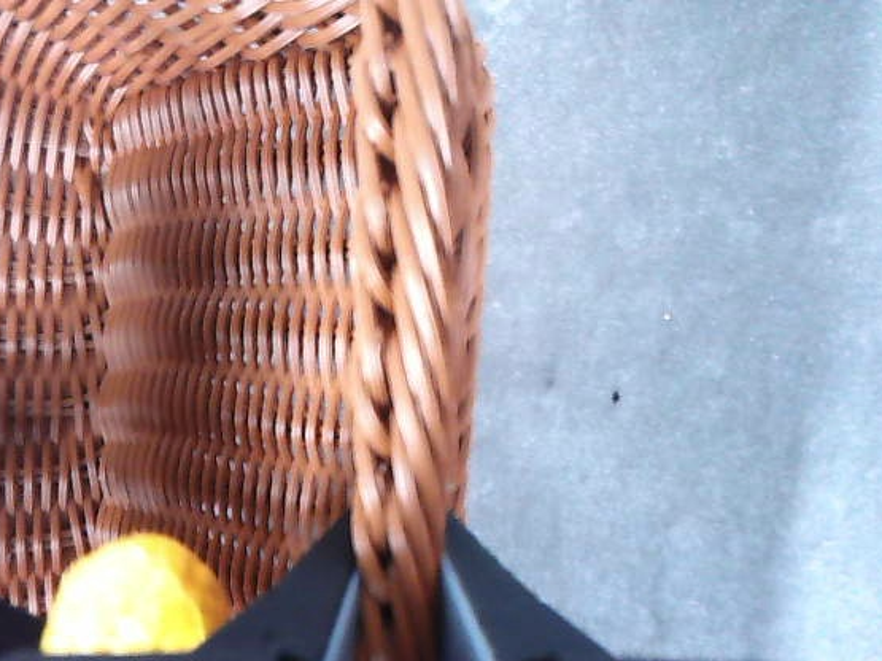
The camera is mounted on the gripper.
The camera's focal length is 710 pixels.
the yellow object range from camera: 137 mm
